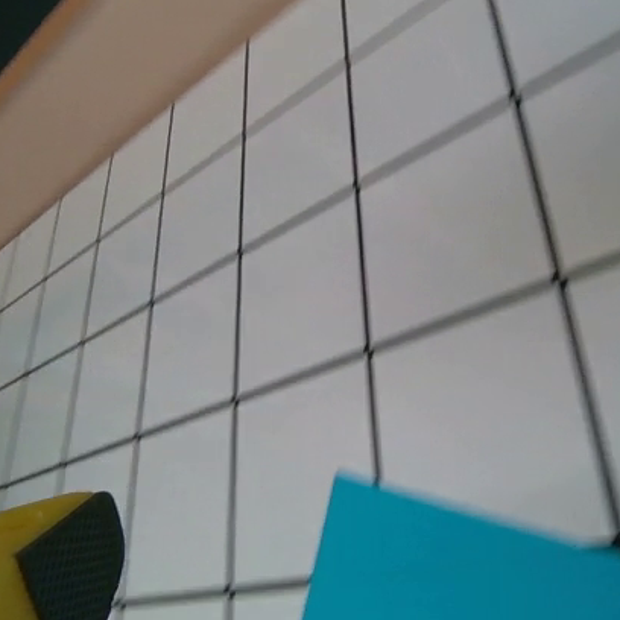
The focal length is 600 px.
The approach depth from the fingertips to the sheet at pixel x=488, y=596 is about 8.1cm.
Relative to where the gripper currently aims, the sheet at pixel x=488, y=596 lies 3.7cm right and 12.5cm down.
